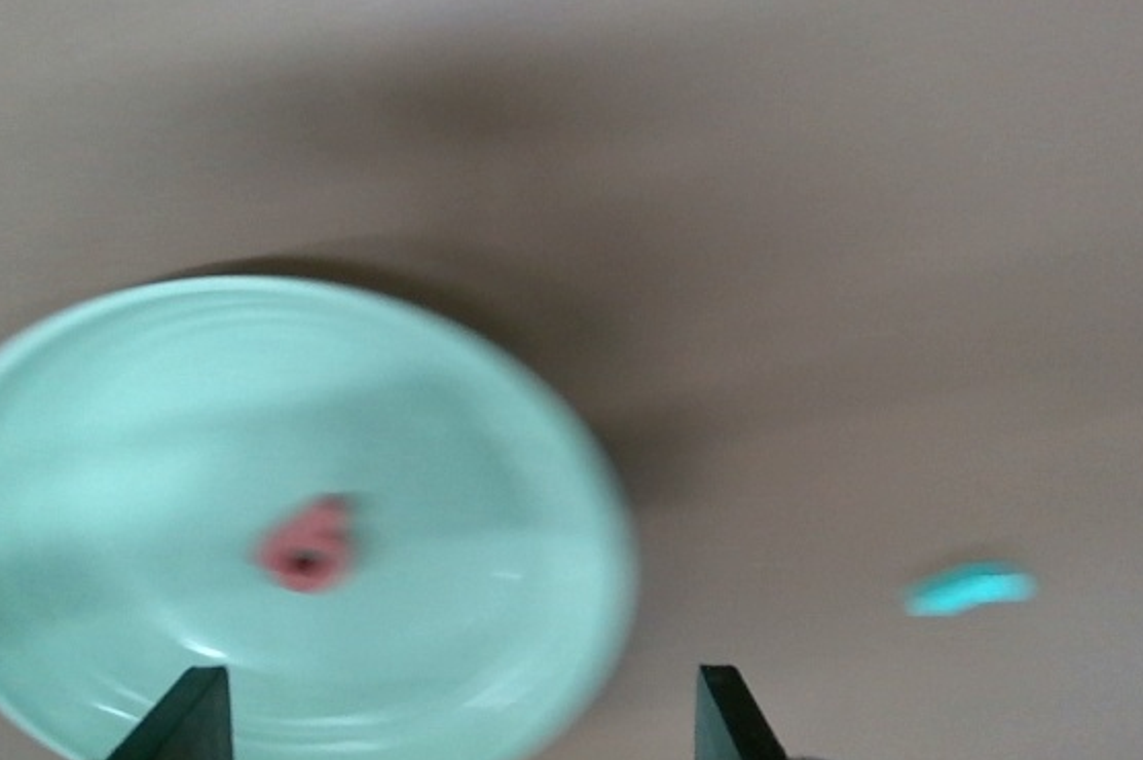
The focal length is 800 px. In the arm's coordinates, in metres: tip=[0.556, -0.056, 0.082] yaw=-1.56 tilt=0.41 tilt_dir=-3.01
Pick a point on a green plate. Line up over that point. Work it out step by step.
Green plate: pixel (109, 471)
Where the gripper would land: (465, 466)
Gap right in the image ≈ -0.102 m
Gap up in the image ≈ 0.004 m
Image right, in the arm's axes = (cos(yaw), sin(yaw)) = (cos(-1.56), sin(-1.56)) = (0.011, -1.000)
Image up, in the arm's axes = (-sin(yaw), cos(yaw)) = (1.000, 0.011)
Move = gap right * image right + gap up * image up = -0.102 * (0.011, -1.000) + 0.004 * (1.000, 0.011) = (0.003, 0.102) m
New position = tip + move = (0.556, -0.056) + (0.003, 0.102) = (0.559, 0.046) m
Distance to move = sqrt(0.003^2 + 0.102^2) = 0.102 m
Lined up before moving (within 0.02 m)? 0.102 >= 0.02, so no
